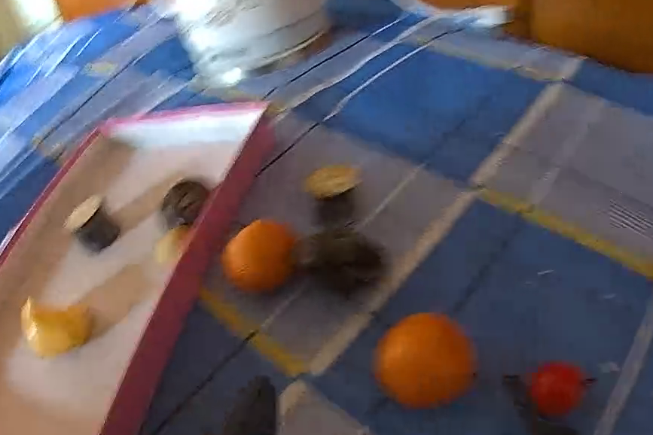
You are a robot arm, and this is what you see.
Which of the orange matte ball at (258, 256) and the small glossy red fruit at (558, 388) is at the front, depth-wise? Answer: the small glossy red fruit
Does the orange matte ball at (258, 256) measure wider than 1.1 inches across? Yes or no? Answer: yes
In terms of depth, which comes first from the camera: the dark lumpy fruit at (340, 258) or the larger orange ball at (425, 359)? Answer: the larger orange ball
